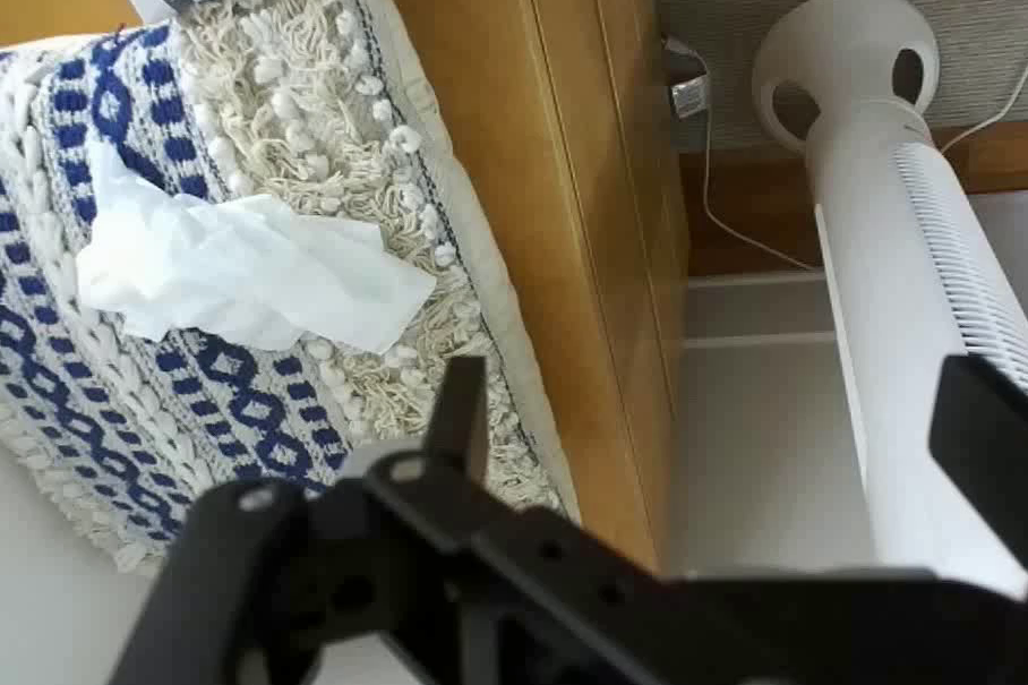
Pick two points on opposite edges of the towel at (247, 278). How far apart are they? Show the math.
Physical size ≈ 18.2 cm
Edge pixels: (92, 230), (408, 328)
Size in the image = √((408 − 92)² + (328 − 230)²) = 331 px
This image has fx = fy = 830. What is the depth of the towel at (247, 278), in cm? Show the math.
Distance = focal length × physical size / size in the image = 830 × 18.2 / 331 = 45.6 cm
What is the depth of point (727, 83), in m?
1.336
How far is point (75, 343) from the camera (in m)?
0.541
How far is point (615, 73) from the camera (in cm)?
82.1
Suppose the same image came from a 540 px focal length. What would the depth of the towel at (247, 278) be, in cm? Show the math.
Distance = focal length × physical size / size in the image = 540 × 18.2 / 331 = 29.7 cm
